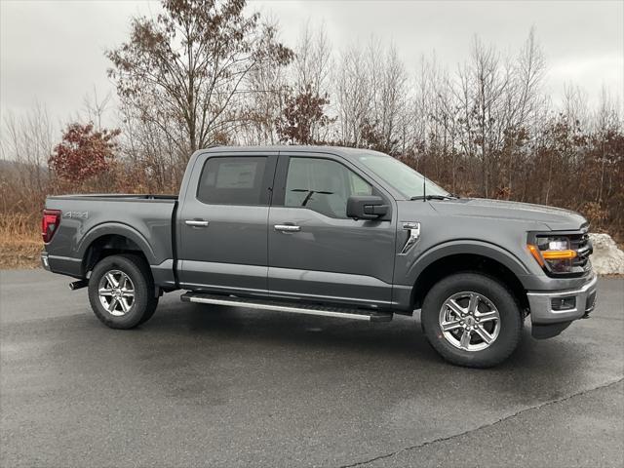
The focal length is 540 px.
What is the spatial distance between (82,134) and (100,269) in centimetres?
1108

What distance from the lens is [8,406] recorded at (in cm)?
396

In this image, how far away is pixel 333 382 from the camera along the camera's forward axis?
4375 mm

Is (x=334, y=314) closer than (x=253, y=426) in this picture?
No

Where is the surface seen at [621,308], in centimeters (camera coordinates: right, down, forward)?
(408, 98, 705)

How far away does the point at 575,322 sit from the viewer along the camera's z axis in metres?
6.33

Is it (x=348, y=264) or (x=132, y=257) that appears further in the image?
(x=132, y=257)

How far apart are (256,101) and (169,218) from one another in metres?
10.7

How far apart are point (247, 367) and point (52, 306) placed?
3.91 meters

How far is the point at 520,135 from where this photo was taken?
1511 cm

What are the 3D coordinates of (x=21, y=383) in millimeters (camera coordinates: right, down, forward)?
(-2398, 1237, 4426)

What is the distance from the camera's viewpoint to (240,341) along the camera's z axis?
5586 mm

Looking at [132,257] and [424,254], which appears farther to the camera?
[132,257]

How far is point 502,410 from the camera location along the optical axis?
12.4 feet

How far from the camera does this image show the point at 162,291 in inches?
241

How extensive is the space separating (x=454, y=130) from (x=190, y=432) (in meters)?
14.9

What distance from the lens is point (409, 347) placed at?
5.36m

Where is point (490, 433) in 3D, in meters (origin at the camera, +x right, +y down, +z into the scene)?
(1.15, 1.28, 3.43)

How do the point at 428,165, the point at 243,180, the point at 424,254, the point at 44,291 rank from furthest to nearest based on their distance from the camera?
1. the point at 428,165
2. the point at 44,291
3. the point at 243,180
4. the point at 424,254

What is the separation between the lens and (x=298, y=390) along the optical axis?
4207mm

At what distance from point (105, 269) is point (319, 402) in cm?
334

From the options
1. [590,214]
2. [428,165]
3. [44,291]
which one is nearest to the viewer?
[44,291]

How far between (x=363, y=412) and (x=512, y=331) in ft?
5.24
